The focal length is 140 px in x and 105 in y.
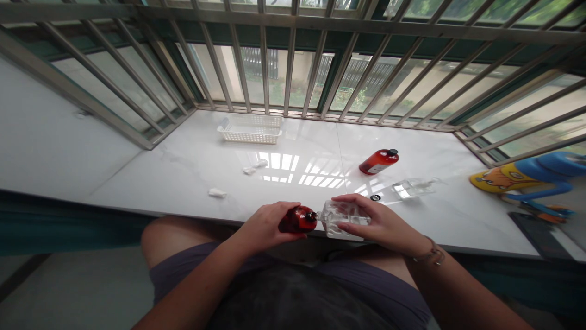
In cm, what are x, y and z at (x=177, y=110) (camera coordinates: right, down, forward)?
(-58.9, -36.3, 67.8)

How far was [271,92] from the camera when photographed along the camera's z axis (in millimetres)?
3607

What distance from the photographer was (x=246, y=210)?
0.446 meters

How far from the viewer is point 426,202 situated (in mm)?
518

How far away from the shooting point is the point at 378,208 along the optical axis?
275mm

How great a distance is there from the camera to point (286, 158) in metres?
1.199

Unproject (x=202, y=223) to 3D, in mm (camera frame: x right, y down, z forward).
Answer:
(-360, 307, 548)

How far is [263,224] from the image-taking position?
0.289 metres

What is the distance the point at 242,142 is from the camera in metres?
0.605

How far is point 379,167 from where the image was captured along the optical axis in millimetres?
507

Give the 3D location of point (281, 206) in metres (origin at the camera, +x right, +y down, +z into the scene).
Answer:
(-0.026, 0.120, 0.314)

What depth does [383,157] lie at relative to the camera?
48.8cm
